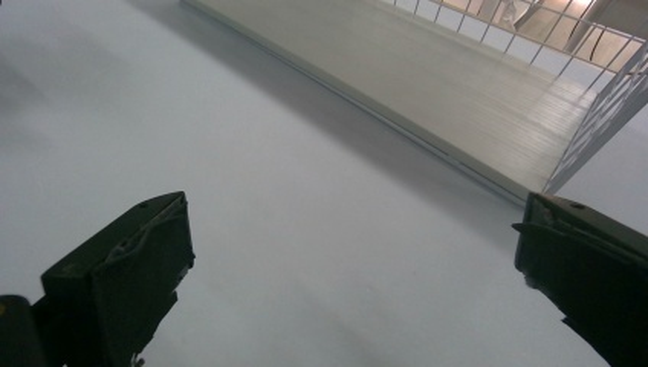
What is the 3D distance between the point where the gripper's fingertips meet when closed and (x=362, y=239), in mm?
86

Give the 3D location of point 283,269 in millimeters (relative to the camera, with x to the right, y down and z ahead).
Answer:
(-22, 47, 179)

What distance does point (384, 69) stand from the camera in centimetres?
27.7

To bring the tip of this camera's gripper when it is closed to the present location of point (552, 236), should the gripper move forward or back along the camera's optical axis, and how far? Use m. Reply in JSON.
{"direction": "back", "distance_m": 0.038}

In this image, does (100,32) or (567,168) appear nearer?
(567,168)

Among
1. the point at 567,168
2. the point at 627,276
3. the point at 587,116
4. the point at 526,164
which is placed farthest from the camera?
the point at 587,116

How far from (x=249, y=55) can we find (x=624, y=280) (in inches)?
11.87

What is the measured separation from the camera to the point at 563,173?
7.51 inches

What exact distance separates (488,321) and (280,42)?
10.26 inches

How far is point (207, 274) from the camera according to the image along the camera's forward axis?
0.176m

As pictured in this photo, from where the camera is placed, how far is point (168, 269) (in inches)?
3.03

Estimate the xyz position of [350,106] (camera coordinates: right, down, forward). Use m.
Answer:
(0.022, -0.061, 0.266)

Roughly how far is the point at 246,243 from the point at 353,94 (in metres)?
0.143

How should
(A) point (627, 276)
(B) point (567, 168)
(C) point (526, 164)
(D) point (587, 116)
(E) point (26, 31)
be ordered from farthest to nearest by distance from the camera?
(E) point (26, 31), (D) point (587, 116), (C) point (526, 164), (B) point (567, 168), (A) point (627, 276)

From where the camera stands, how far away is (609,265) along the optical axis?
6.3cm

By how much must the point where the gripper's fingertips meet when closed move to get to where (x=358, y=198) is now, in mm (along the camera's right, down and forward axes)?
(13, 3, 99)

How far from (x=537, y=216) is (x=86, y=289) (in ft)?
0.318

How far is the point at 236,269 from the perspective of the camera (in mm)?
178

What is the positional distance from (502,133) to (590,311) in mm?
195

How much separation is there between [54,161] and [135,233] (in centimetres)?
20.2

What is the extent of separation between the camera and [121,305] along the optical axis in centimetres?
6.2

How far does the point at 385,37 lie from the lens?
12.24 inches

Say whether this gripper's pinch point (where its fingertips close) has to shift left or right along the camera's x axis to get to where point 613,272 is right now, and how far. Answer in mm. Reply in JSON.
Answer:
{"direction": "right", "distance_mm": 46}

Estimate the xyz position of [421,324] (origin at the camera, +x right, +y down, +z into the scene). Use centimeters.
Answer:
(4.9, 7.1, 16.5)

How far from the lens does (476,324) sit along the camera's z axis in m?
0.167

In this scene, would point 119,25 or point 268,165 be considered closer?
point 268,165
